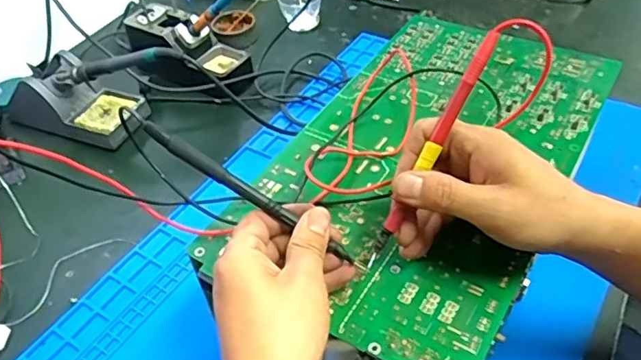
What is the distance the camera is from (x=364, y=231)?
15.53 inches

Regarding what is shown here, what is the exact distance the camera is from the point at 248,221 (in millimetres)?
333

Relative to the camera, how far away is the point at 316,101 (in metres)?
0.70

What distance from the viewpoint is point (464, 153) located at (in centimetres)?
34.1

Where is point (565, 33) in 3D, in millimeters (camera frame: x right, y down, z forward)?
(361, -216, 818)

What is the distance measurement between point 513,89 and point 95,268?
1.434 ft

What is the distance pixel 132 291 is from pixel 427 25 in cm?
40.7

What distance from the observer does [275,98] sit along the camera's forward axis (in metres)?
0.70

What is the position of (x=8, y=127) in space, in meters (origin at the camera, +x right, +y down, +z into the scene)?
(-0.411, -0.069, 0.710)

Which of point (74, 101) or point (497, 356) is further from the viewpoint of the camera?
point (74, 101)

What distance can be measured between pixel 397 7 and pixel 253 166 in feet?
1.31

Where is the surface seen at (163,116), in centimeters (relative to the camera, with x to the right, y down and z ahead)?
(-21.9, -8.9, 75.7)

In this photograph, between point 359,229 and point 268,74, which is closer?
point 359,229

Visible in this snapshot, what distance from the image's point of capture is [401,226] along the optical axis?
0.35 meters

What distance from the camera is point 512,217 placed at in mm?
321

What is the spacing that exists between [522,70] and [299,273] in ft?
1.12

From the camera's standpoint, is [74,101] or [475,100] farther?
[74,101]

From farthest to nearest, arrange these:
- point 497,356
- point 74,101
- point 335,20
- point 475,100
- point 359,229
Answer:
point 335,20 → point 74,101 → point 475,100 → point 497,356 → point 359,229

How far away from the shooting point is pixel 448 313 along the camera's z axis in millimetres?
343

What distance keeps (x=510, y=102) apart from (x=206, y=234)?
11.32 inches

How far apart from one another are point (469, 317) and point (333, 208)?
0.416 feet

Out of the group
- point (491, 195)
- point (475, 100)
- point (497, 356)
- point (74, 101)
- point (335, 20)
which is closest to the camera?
point (491, 195)

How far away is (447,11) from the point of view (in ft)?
2.81
